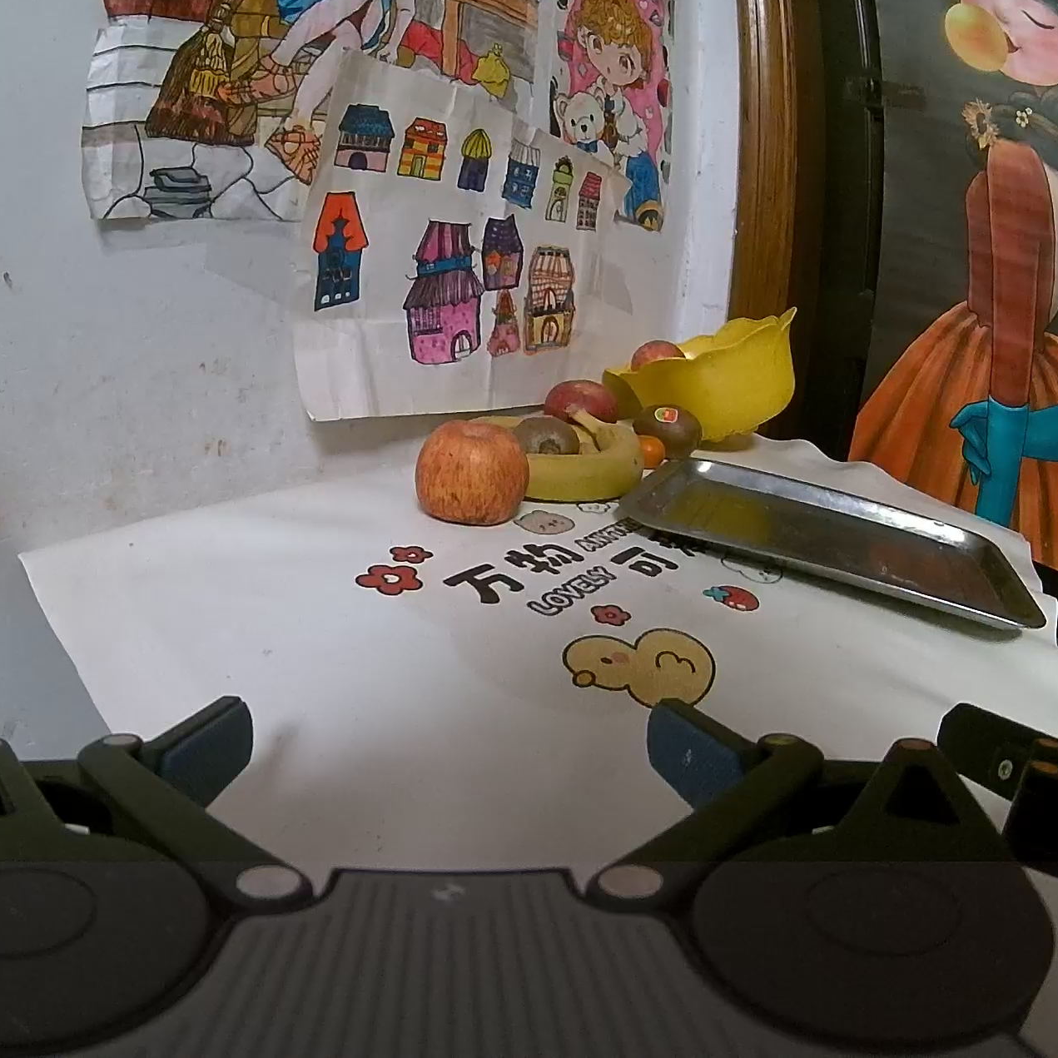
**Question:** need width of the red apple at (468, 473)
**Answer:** Approximately 2.6 inches

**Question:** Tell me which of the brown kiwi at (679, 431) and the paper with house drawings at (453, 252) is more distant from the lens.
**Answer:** The brown kiwi

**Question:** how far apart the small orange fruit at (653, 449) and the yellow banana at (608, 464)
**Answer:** Approximately 4.6 inches

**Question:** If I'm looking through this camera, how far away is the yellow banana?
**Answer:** Approximately 16.6 inches

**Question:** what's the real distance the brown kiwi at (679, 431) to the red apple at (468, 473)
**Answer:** Approximately 11.0 inches

